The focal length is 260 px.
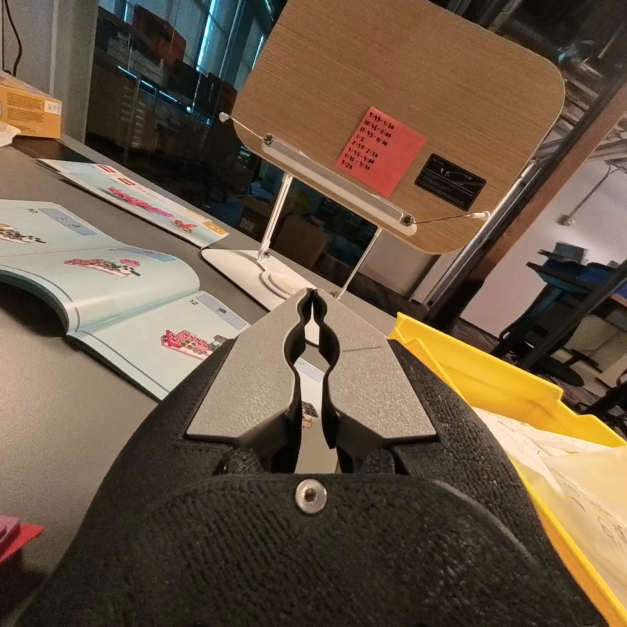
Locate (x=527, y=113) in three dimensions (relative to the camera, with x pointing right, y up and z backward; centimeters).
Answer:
(23.6, 22.0, -29.0)

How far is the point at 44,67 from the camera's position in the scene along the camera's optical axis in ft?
7.302

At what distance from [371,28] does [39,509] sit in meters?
0.491

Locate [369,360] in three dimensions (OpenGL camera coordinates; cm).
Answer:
(1.9, -1.5, -8.7)

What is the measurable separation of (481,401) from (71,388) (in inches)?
12.72

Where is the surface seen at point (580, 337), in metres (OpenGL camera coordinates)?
(2.295, -0.209, -2.264)

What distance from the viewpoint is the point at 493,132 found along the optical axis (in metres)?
0.296

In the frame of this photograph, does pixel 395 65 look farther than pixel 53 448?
Yes

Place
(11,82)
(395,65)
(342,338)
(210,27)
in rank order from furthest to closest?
(210,27)
(11,82)
(395,65)
(342,338)

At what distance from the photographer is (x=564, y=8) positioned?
85.17 inches

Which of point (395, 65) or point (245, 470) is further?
point (395, 65)

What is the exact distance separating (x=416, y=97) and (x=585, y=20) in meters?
3.499

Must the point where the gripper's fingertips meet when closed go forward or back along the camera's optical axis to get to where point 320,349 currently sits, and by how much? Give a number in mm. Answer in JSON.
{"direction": "back", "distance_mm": 40}

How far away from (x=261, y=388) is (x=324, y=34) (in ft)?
1.411

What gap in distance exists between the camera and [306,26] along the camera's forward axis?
0.318 metres

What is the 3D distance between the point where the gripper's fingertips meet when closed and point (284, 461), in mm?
111

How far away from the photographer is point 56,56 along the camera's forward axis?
88.21 inches

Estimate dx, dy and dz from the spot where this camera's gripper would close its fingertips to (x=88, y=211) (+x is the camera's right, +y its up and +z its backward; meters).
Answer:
(-0.267, 0.108, -0.159)

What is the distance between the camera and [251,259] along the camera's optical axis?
0.429 meters

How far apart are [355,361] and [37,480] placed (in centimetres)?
14.4

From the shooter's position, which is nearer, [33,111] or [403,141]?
[403,141]

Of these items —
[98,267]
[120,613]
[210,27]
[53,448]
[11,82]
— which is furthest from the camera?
[210,27]

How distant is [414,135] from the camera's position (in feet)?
1.010

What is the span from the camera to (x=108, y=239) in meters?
0.285

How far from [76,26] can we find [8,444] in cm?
385.0

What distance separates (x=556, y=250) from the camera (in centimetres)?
195.7

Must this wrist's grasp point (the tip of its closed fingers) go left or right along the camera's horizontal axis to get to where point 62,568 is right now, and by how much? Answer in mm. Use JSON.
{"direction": "left", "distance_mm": 42}
